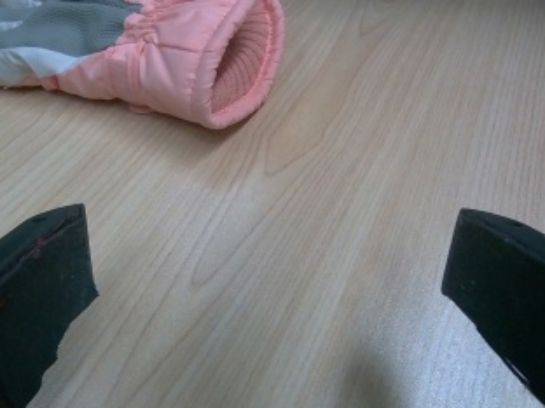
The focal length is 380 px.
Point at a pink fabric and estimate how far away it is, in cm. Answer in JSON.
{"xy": [189, 65], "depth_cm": 15.9}
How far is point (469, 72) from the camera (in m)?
0.201
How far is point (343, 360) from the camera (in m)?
0.117
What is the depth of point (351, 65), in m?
0.212
